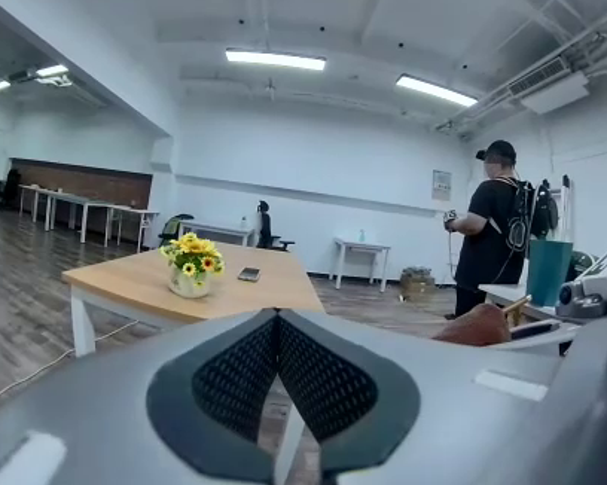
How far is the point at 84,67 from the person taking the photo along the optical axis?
3.519 ft

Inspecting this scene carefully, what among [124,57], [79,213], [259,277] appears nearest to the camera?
[259,277]

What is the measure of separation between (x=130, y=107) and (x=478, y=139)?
5918mm

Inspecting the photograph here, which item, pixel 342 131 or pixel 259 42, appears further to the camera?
pixel 342 131

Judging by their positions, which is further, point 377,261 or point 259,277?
point 377,261

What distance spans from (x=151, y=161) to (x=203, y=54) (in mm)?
2000

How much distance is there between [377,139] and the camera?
12.055ft

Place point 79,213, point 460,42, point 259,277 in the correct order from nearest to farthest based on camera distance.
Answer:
1. point 259,277
2. point 460,42
3. point 79,213

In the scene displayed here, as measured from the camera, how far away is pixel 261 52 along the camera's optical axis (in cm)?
190.2

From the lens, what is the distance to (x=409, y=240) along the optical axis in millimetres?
4007

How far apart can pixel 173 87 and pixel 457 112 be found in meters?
4.886

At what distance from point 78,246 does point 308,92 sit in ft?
14.614

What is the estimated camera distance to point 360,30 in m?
2.028

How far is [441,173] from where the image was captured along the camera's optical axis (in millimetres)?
3894

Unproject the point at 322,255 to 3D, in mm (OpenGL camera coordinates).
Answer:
(319, -220, -3890)

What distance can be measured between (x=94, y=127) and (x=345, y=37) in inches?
196.60

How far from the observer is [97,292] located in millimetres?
478

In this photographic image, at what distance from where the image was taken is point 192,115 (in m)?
3.271

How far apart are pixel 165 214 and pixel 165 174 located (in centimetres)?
71.8

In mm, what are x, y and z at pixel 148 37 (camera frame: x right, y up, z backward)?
(-1958, 2558, -1697)

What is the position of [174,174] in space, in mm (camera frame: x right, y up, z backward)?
(-2269, 1146, -3428)

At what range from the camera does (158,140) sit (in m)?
3.108
